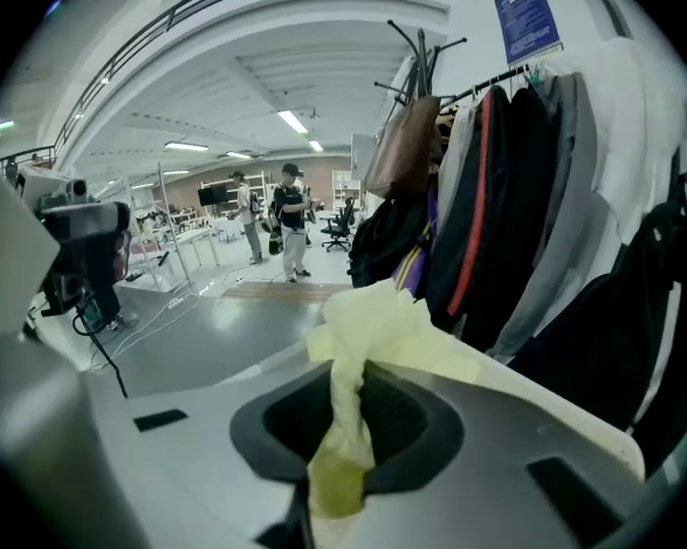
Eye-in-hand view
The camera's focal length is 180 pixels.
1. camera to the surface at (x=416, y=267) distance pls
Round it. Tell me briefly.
Along the camera's viewing axis, the surface at (x=416, y=267) is 53 centimeters out.
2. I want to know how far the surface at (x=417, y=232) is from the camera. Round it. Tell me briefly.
The z-distance from the camera to the surface at (x=417, y=232) is 47 centimeters.
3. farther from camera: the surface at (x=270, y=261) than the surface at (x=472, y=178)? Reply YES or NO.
YES
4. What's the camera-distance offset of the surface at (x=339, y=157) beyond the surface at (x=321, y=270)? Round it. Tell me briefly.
The extra depth of the surface at (x=339, y=157) over the surface at (x=321, y=270) is 157 centimeters.
